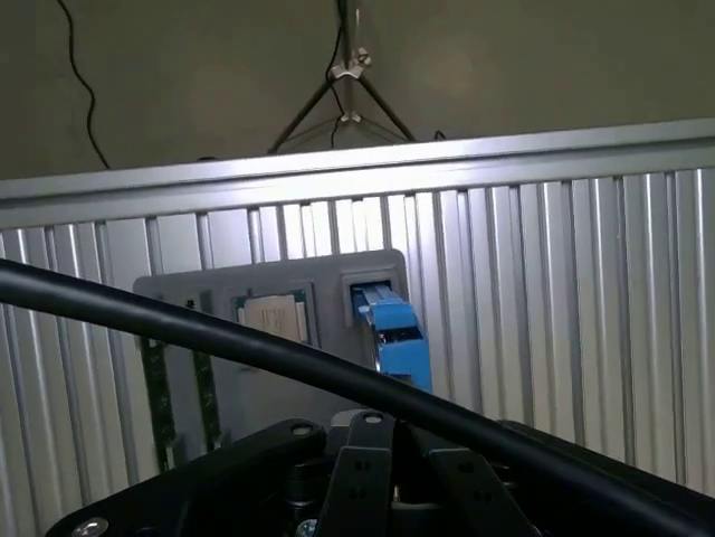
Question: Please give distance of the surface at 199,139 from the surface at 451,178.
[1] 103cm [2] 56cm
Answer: [1] 103cm

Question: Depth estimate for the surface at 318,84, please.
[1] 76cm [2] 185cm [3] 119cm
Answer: [3] 119cm

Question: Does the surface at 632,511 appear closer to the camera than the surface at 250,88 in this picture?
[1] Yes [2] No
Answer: [1] Yes

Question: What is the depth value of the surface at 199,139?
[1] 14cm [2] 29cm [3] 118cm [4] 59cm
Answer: [3] 118cm

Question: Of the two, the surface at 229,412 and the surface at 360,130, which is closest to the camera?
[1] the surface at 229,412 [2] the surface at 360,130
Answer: [1] the surface at 229,412

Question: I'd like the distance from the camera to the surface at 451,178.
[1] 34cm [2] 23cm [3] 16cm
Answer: [1] 34cm

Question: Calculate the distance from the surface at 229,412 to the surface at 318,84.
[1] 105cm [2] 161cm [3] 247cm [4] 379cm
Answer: [1] 105cm

